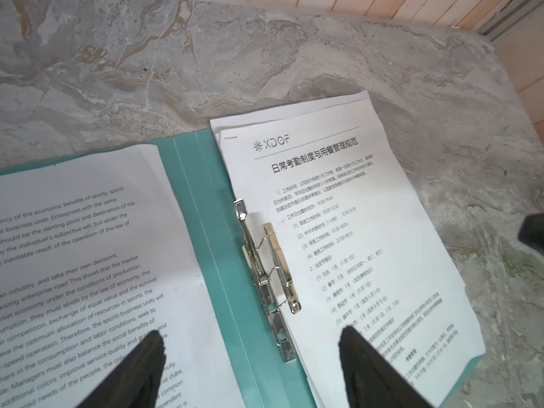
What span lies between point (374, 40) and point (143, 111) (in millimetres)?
347

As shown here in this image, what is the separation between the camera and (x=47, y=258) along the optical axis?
0.462ft

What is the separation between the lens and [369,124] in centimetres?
29.7

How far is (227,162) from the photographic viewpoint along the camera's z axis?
0.208m

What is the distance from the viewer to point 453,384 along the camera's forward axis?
9.67 inches

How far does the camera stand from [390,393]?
6.3 cm

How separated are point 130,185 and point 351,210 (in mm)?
215

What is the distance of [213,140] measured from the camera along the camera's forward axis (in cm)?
21.2

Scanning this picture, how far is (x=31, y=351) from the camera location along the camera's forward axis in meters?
0.126

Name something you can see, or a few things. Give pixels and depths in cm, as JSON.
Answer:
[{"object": "metal clip", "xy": [280, 258], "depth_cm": 18.9}]

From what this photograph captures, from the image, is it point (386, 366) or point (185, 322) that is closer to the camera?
point (386, 366)

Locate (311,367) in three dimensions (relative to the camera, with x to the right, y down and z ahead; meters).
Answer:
(0.032, 0.128, 0.191)

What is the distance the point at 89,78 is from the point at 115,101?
0.090 ft

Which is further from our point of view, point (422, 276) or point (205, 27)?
point (422, 276)

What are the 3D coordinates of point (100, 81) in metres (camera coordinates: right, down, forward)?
(-0.149, -0.099, 0.187)

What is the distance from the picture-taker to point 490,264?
32.5 centimetres

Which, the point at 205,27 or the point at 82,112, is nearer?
the point at 82,112

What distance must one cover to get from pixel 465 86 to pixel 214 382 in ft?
1.806
